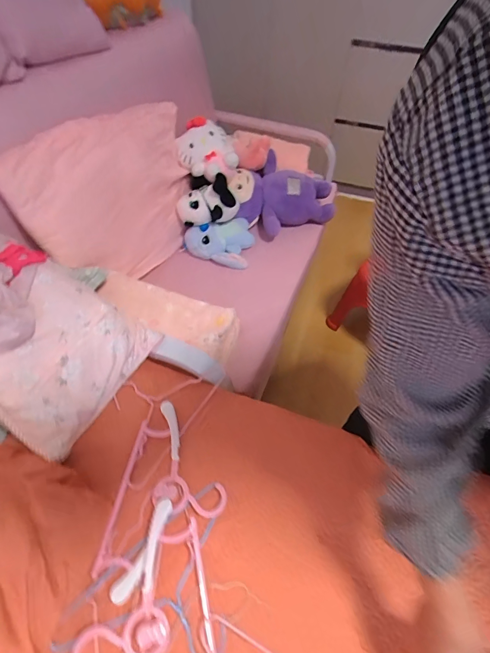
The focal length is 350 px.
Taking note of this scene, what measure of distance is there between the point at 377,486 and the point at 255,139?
3.884ft

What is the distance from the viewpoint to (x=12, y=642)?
1.276ft

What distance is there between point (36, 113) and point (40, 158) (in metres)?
0.222

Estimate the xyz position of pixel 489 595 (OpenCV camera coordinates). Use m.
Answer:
(0.351, 0.387, 0.497)

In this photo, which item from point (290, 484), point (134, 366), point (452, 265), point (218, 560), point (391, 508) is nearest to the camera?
point (452, 265)

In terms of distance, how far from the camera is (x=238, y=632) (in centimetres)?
45.6

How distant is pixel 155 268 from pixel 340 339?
0.814 meters

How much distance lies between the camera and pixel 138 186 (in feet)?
3.441

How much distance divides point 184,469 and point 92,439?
18.2cm

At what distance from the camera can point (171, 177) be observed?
116.7cm

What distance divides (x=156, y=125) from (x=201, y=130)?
144 millimetres

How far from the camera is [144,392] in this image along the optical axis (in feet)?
2.288

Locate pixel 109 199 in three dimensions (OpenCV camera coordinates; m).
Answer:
(-0.383, -0.361, 0.978)

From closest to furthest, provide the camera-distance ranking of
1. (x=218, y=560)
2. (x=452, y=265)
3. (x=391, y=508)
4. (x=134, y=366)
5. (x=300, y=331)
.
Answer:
(x=452, y=265)
(x=391, y=508)
(x=218, y=560)
(x=134, y=366)
(x=300, y=331)

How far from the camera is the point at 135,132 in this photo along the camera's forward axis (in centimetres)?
102.0

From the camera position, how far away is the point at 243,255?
122.0cm

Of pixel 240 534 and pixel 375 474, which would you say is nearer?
pixel 240 534

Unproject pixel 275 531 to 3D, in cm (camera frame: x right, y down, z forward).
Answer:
(4.8, 32.2, 54.3)

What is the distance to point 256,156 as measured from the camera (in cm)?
122.9

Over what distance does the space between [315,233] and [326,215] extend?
0.087 m

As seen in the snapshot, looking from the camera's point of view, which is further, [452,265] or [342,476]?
[342,476]

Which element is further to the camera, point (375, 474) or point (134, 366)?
point (134, 366)

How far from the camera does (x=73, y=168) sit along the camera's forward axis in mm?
872
